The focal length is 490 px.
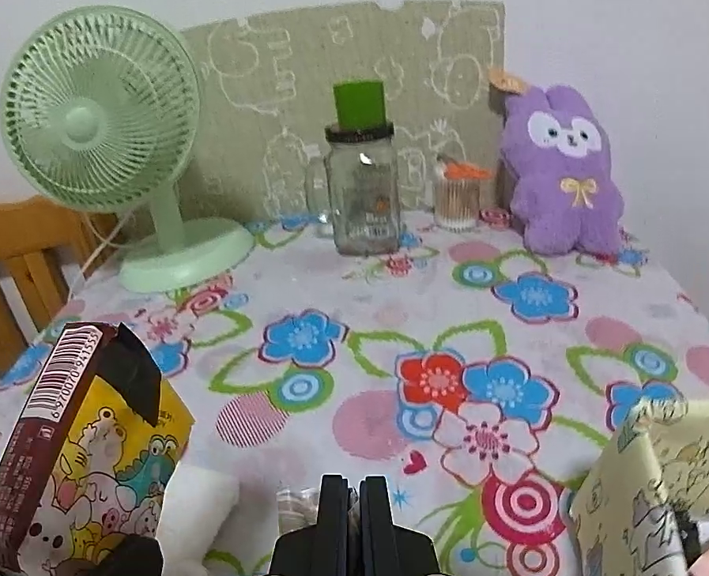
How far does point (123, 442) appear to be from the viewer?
115mm

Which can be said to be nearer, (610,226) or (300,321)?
(300,321)

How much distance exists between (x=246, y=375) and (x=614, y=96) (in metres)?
0.579

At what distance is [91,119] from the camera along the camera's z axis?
37.8 cm

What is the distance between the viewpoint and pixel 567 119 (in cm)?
51.7

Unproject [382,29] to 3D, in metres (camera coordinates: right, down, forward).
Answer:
(0.035, -0.326, 0.548)

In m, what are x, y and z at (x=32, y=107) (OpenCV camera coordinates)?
(-0.302, -0.188, 0.372)

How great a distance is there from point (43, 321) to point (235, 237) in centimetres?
44.6

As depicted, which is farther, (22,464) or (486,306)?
(486,306)

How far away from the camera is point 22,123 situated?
383mm

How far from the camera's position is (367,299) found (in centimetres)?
46.1

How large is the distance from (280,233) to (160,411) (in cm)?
50.3

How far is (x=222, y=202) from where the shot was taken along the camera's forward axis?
670 mm

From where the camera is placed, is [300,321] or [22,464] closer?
[22,464]

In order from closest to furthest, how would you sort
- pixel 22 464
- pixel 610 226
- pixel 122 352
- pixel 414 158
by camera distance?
1. pixel 22 464
2. pixel 122 352
3. pixel 610 226
4. pixel 414 158

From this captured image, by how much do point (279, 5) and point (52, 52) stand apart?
28.9 cm

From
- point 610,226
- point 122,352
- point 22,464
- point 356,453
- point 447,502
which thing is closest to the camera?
point 22,464

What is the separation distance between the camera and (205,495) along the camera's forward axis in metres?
0.248

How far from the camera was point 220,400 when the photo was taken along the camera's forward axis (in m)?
0.351

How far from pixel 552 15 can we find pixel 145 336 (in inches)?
23.95

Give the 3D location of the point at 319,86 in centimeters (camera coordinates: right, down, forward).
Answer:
(-4.3, -26.0, 58.8)

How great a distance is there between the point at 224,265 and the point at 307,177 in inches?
7.06

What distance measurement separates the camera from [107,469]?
0.352 ft
